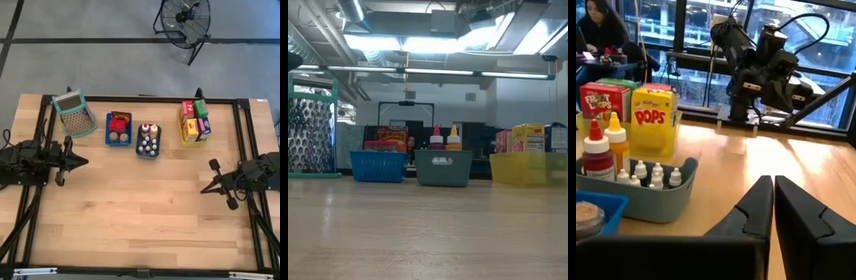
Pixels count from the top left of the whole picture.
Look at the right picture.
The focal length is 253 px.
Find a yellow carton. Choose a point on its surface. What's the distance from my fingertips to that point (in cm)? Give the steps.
Where the fingertips would meet: pixel (771, 186), depth: about 11.0 cm
Yellow carton: pixel (654, 116), depth: about 48.7 cm
Forward = object depth - fingertip depth = 48.7 - 11.0 = 37.7 cm
Right of the fingertips: about -19.1 cm
Down from the fingertips: about -6.9 cm
Distance = sqrt(forward^2 + right^2 + down^2) = sqrt(37.7^2 + (-19.1)^2 + (-6.9)^2) = 42.8 cm
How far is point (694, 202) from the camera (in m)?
0.387
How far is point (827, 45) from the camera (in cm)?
348.1
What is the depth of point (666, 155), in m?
0.510
